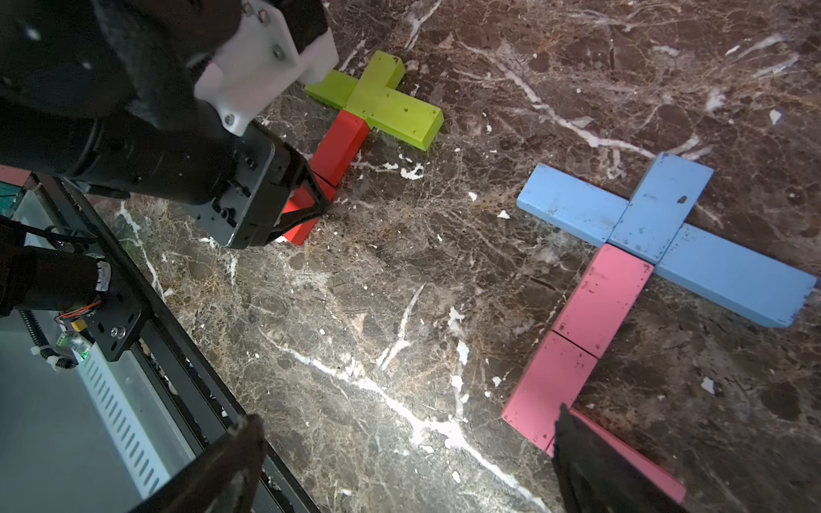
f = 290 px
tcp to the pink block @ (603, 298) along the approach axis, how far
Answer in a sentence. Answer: The along-axis distance from the fingertips to the pink block @ (603, 298) works out to 8.6 centimetres.
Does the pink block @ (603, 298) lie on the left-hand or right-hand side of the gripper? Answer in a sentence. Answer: Compared with the jaws, the pink block @ (603, 298) is off to the right.
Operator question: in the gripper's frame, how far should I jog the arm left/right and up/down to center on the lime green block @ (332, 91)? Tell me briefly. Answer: The gripper should go 7.4 centimetres left and 10.2 centimetres up.
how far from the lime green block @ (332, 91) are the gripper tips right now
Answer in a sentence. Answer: The distance from the fingertips to the lime green block @ (332, 91) is 28.4 centimetres.
